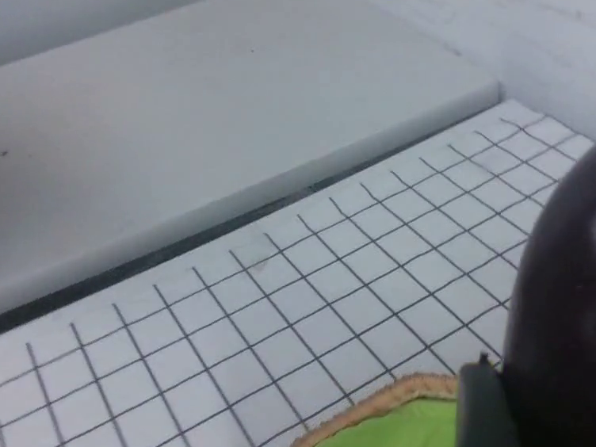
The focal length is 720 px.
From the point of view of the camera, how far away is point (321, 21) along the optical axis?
1.215 meters

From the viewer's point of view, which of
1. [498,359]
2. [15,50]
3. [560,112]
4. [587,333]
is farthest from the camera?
[15,50]

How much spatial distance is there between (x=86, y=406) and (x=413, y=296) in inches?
11.67

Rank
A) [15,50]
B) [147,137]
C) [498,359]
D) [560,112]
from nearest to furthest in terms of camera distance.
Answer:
[498,359] < [560,112] < [147,137] < [15,50]

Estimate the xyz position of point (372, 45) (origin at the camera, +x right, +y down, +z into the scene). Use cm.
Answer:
(11.4, -27.1, 109.6)

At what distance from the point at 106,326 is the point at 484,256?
1.197 ft

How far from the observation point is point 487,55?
0.950 metres

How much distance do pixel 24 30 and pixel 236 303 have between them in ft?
2.787

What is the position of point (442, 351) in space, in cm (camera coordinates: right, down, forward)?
(12.1, 10.7, 59.1)

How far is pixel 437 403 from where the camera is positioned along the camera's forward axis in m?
0.387

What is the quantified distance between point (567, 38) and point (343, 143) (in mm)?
285

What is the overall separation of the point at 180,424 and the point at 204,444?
0.106 feet

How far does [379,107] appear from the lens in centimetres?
94.1

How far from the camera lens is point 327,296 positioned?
0.671 metres

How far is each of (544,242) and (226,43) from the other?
3.789 feet

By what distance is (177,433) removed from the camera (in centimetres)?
57.7

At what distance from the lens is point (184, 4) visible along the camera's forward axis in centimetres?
141.7

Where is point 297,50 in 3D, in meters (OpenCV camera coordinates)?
(0.000, -0.272, 1.142)

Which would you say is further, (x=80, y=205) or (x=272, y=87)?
(x=272, y=87)

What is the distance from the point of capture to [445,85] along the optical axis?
0.944m

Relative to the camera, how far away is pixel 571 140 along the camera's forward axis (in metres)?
0.803

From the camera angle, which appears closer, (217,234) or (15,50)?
(217,234)

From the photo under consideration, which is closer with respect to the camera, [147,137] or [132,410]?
[132,410]
